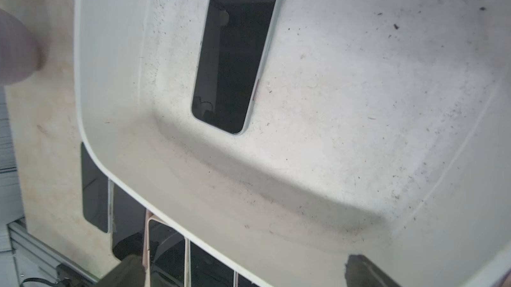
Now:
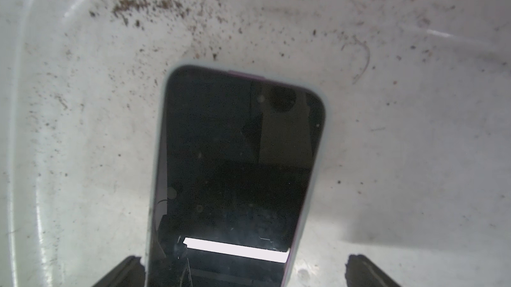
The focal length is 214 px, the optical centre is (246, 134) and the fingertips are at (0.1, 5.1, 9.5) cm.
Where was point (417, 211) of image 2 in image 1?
[325, 43]
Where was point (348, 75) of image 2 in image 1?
out of view
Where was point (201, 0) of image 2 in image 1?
out of view
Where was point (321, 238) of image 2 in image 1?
[278, 61]
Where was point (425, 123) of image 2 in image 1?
out of view
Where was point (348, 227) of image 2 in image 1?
[291, 54]
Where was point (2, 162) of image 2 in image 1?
[142, 18]
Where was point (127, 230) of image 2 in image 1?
[188, 62]
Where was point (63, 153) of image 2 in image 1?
[165, 21]
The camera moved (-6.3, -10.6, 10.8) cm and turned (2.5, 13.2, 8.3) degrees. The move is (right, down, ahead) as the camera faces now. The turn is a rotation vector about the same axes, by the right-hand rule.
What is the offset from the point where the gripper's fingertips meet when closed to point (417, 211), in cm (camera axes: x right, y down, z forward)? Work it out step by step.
Match in image 1: (325, 43)
Lens distortion: small, but non-square pixels can throw off triangulation
Depth by eye: about 9.7 cm
Right of the camera: about 7.7 cm
Down from the camera: about 3.3 cm
Offset = (right, down, depth) - fingertips = (7.7, 3.3, 9.7) - (0.1, 5.1, 9.5) = (7.6, -1.8, 0.2) cm
Between the fingers? no
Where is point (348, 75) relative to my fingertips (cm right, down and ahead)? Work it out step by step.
Match in image 1: out of view, so can't triangulate
Depth by eye: about 9.1 cm
Right of the camera: about 4.3 cm
Down from the camera: about -2.3 cm
Offset = (right, down, depth) - fingertips = (4.3, -2.3, 9.1) - (0.1, 5.1, 9.5) = (4.2, -7.4, -0.4) cm
Between the fingers? no
